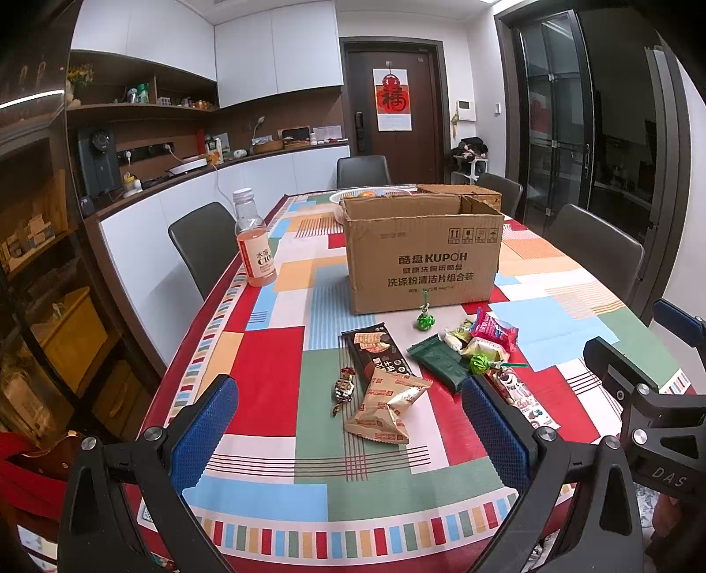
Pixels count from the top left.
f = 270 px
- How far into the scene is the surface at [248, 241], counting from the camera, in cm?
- ~48.2 cm
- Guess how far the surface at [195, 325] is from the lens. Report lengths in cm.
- ~43.3 cm
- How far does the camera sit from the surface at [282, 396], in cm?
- ~30.3 cm
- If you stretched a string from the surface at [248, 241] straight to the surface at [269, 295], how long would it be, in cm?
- ~11.2 cm
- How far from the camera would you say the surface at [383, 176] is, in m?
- ~1.806 m
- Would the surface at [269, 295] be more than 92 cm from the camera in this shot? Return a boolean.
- False
